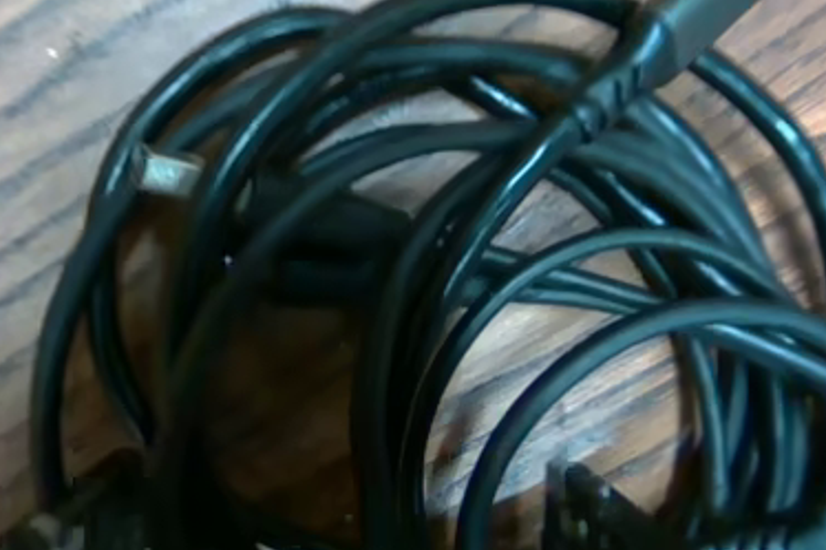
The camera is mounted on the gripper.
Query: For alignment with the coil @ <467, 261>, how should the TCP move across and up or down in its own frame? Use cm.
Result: Move the gripper 1.6 centimeters to the right and 2.7 centimeters up.
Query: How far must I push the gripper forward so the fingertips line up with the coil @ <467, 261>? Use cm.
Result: The coil @ <467, 261> is 1.5 centimeters ahead.
